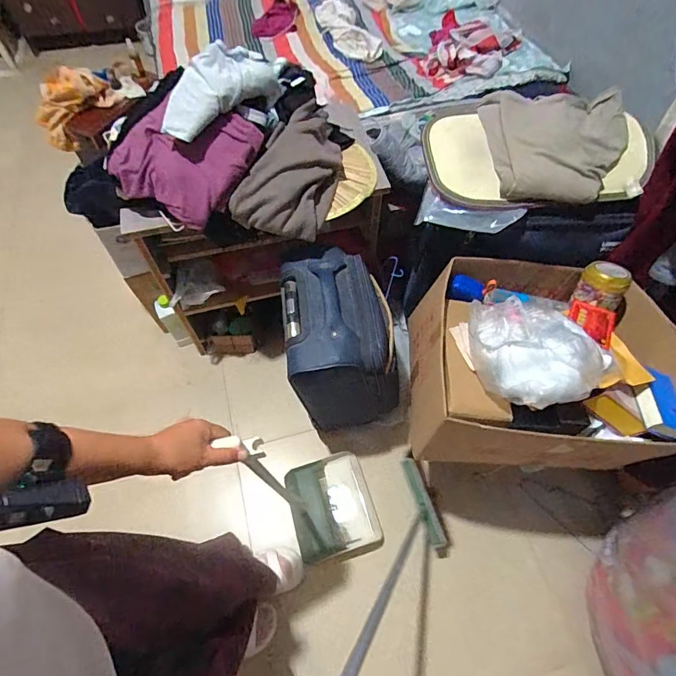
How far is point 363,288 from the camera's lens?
1.080 m

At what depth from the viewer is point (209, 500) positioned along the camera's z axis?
150.9cm

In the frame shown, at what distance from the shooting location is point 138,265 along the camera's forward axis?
1.271 m

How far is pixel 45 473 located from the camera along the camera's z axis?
0.400 meters

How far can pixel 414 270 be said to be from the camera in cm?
131.8

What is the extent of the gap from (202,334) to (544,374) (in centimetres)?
113.9

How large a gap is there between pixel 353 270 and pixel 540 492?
974mm

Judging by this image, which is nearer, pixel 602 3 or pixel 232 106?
pixel 232 106

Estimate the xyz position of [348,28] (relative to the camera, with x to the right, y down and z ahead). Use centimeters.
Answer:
(4.8, -137.6, 184.9)

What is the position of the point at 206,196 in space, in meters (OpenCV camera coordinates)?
(-0.291, -0.313, 0.921)

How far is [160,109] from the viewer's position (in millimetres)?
918

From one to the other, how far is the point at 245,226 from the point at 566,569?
1.343 meters

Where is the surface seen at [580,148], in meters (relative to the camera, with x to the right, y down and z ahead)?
(0.532, -0.417, 0.915)

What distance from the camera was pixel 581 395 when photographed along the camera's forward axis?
758 mm

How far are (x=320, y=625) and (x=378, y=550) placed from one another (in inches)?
9.86

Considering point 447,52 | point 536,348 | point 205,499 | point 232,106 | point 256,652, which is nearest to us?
point 536,348

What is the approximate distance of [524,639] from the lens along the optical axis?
1.186m

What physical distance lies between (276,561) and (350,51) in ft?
6.664

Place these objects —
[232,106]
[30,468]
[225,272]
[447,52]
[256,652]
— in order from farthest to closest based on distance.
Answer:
[447,52], [225,272], [256,652], [232,106], [30,468]

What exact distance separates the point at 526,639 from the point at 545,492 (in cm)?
42.1

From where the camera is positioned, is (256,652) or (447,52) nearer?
(256,652)

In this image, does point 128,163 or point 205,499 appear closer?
point 128,163

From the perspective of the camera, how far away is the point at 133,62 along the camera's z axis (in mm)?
1852
